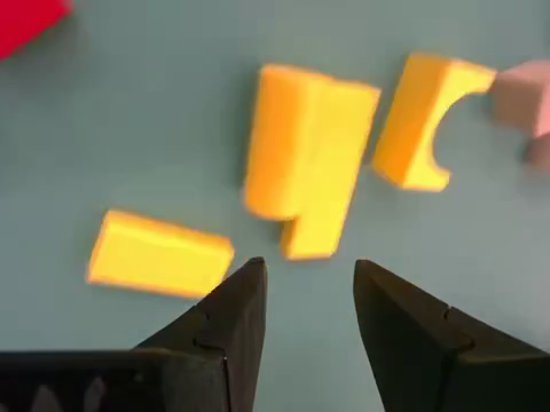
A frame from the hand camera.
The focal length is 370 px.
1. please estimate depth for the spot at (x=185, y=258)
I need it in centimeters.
17.4 cm
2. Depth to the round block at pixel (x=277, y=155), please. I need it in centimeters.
14.9 cm
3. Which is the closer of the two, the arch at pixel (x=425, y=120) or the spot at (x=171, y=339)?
The spot at (x=171, y=339)
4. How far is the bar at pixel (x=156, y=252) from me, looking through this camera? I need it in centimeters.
16.7 cm
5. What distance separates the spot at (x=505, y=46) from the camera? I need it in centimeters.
19.8 cm
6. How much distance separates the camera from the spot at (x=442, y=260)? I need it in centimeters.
27.0 cm
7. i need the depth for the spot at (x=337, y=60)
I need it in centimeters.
16.9 cm
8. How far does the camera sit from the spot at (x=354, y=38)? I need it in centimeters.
16.7 cm
